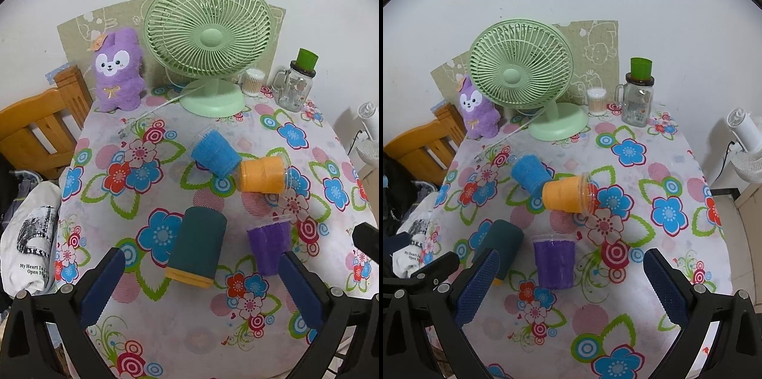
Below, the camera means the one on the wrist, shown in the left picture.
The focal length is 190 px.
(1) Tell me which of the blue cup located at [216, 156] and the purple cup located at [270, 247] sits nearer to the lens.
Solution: the purple cup
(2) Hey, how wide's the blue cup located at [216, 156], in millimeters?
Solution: 76mm
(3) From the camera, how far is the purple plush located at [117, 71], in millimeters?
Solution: 334mm
